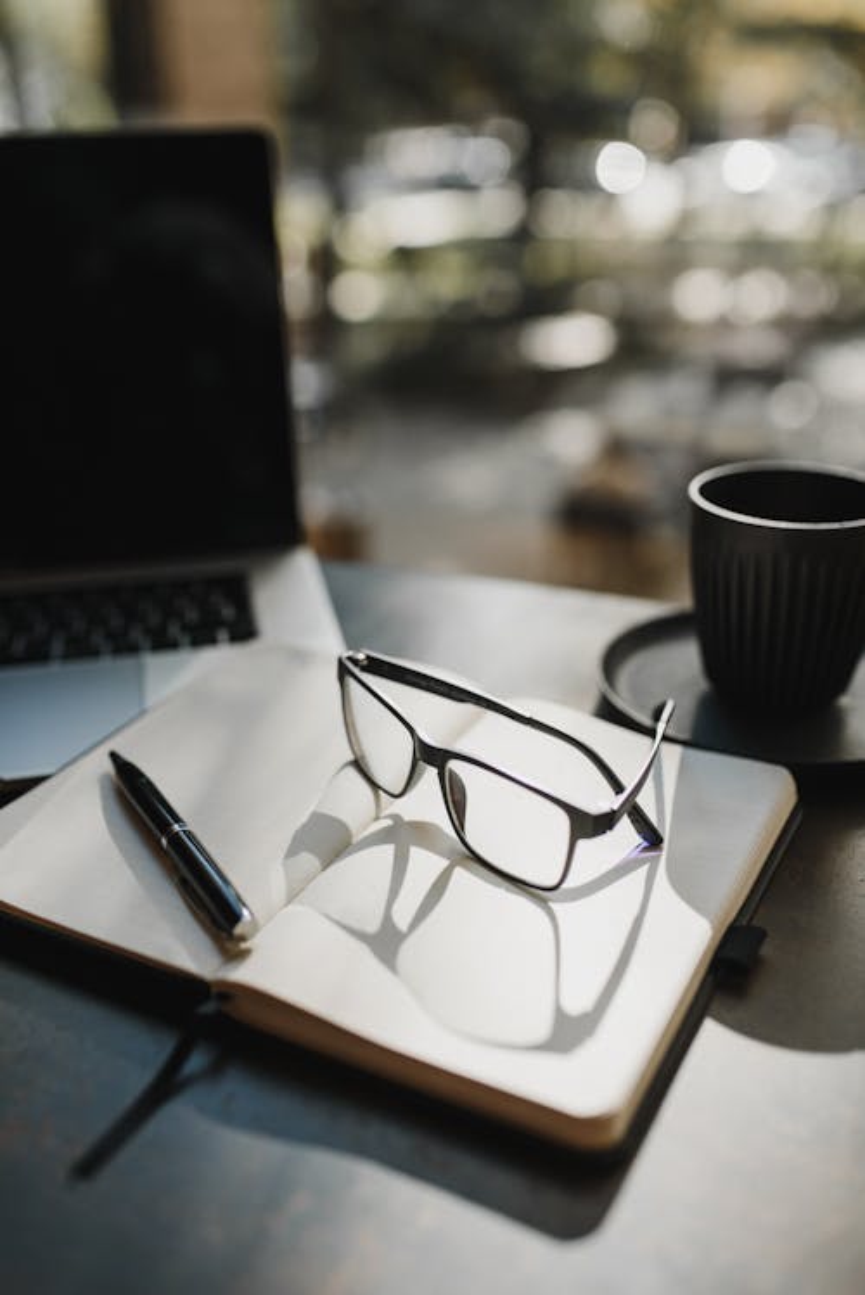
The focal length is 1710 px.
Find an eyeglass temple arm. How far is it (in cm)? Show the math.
Location: (531, 721)
Edge pixels: (348, 652), (663, 839)
Apparent size = sqrt((663 - 348)**2 + (839 - 652)**2) = 366 px
Real size ~ 16.8 cm
Distance = focal length * real size / apparent size = 1710 * 16.8 / 366 = 78.5 cm
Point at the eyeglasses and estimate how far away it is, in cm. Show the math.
Location: (486, 787)
Edge pixels: (345, 704), (659, 842)
Apparent size = sqrt((659 - 345)**2 + (842 - 704)**2) = 343 px
Real size ~ 15.5 cm
Distance = focal length * real size / apparent size = 1710 * 15.5 / 343 = 77.3 cm
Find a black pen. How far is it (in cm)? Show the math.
Location: (187, 856)
Edge pixels: (113, 751), (244, 939)
Apparent size = sqrt((244 - 113)**2 + (939 - 751)**2) = 229 px
Real size ~ 9.7 cm
Distance = focal length * real size / apparent size = 1710 * 9.7 / 229 = 72.4 cm
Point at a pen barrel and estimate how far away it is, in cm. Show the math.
Location: (205, 882)
Edge pixels: (170, 832), (243, 934)
Apparent size = sqrt((243 - 170)**2 + (934 - 832)**2) = 125 px
Real size ~ 5.2 cm
Distance = focal length * real size / apparent size = 1710 * 5.2 / 125 = 71.1 cm
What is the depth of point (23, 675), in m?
0.937
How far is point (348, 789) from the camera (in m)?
0.796
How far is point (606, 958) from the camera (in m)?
0.680
